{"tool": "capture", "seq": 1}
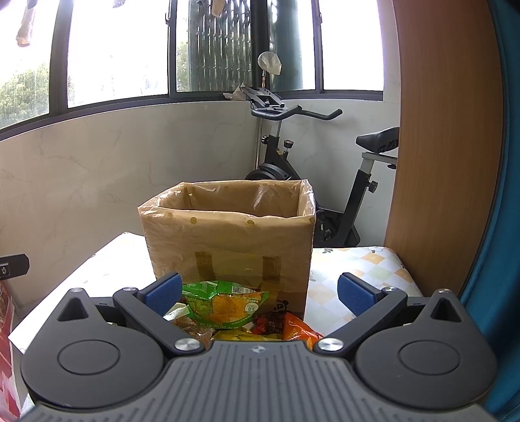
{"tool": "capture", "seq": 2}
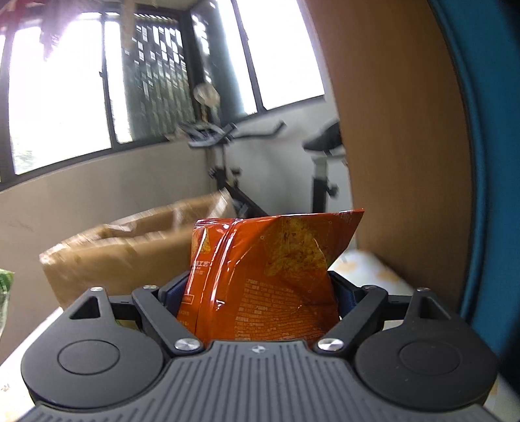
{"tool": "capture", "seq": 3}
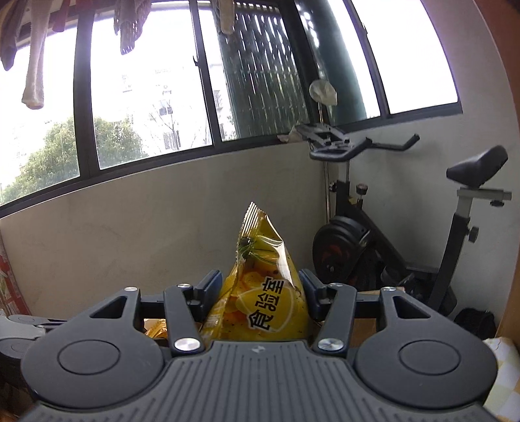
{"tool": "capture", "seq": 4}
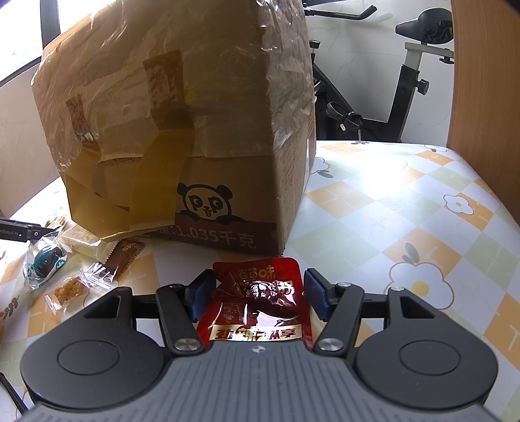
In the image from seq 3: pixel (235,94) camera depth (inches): 59.0
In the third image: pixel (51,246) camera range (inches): 33.9
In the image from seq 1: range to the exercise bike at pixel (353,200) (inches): 44.4
